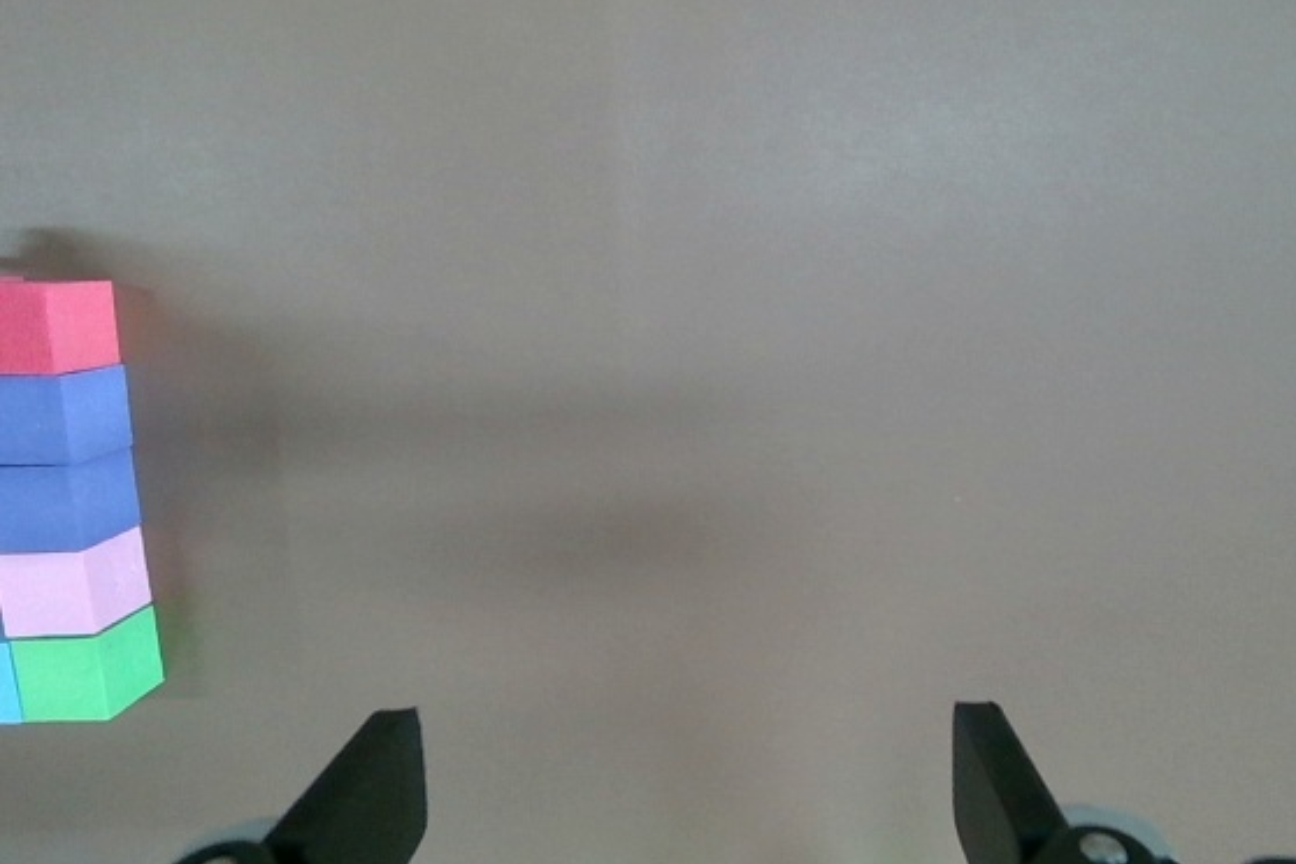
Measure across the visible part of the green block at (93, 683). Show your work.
True span ≈ 6.0 cm
Edge pixels: (82, 637), (102, 718)
Span in pixels = sqrt((102 - 82)^2 + (718 - 637)^2) = 83 px
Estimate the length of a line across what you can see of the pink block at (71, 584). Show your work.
True span ≈ 5.6 cm
Edge pixels: (65, 554), (81, 634)
Span in pixels = sqrt((81 - 65)^2 + (634 - 554)^2) = 82 px
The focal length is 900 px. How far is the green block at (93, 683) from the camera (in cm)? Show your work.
Distance = focal length * true span / span in pixels = 900 * 6.0 / 83 = 65.1 cm
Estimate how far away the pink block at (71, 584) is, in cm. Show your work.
Distance = focal length * true span / span in pixels = 900 * 5.6 / 82 = 61.5 cm
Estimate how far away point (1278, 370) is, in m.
0.631
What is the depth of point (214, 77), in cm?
60.9
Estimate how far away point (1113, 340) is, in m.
0.630
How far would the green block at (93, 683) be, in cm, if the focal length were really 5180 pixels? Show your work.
Distance = focal length * true span / span in pixels = 5180 * 6.0 / 83 = 374.5 cm
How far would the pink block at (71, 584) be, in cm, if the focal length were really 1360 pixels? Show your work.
Distance = focal length * true span / span in pixels = 1360 * 5.6 / 82 = 92.9 cm
